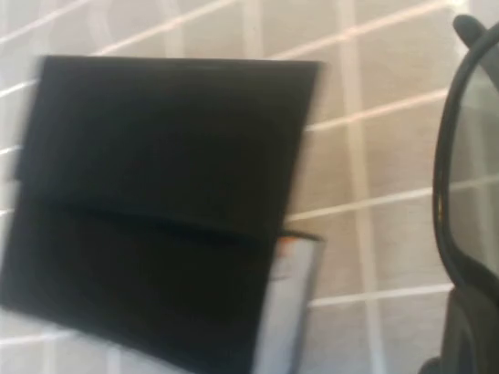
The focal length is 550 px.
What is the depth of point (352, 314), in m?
0.231
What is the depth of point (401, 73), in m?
0.235
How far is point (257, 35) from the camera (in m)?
0.274
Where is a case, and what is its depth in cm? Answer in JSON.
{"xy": [156, 210], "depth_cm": 24.3}
